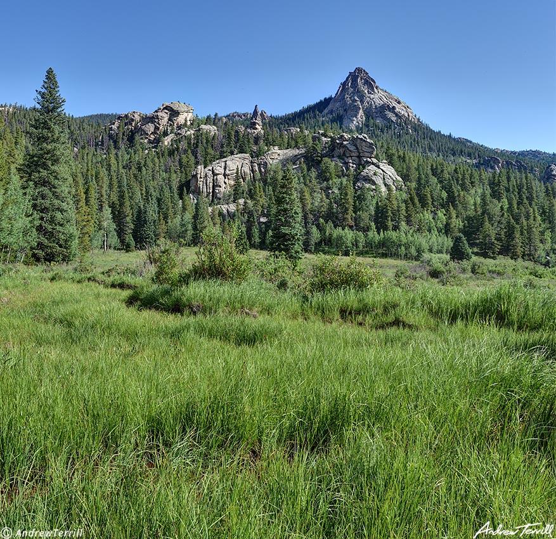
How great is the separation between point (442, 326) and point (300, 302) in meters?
2.34

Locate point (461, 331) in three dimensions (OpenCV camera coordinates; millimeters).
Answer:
(2165, 735, 3498)

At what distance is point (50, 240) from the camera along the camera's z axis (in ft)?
92.7

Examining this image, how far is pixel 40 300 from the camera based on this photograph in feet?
20.4

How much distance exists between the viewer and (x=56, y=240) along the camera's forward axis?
28531 mm

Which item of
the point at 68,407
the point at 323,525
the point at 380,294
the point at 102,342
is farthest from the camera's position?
the point at 380,294

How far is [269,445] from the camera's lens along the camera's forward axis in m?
1.50

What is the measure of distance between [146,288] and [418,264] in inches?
2232

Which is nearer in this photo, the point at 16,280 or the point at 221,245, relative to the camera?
the point at 221,245

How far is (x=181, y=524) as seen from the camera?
0.96 m

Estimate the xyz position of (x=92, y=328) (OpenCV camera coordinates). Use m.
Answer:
(-2.42, 0.76, 3.87)

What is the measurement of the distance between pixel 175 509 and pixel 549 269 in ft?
208

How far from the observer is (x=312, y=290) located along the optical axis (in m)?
7.25

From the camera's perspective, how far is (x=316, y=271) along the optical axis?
839 cm

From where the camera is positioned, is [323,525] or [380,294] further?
[380,294]

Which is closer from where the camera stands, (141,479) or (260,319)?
(141,479)

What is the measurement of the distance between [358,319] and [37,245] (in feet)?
110

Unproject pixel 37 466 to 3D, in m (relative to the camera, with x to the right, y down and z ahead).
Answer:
(-1.08, 0.89, 1.34)

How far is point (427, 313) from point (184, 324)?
3448mm

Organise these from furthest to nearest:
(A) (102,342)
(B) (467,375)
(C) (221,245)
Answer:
(C) (221,245) > (A) (102,342) > (B) (467,375)

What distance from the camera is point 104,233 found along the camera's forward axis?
71.7 m

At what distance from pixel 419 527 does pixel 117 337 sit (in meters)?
3.33

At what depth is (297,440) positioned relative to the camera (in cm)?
157
